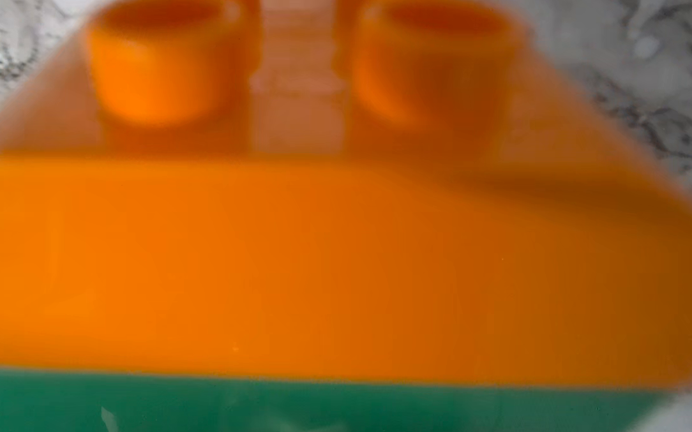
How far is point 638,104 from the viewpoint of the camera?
0.340ft

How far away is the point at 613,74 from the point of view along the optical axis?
103 millimetres

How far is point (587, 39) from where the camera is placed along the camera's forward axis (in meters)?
0.102

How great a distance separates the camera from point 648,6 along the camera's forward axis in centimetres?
9.9

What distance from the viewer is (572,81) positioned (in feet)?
0.333

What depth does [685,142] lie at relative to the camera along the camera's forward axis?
0.343 ft

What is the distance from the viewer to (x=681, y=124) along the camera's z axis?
104 millimetres
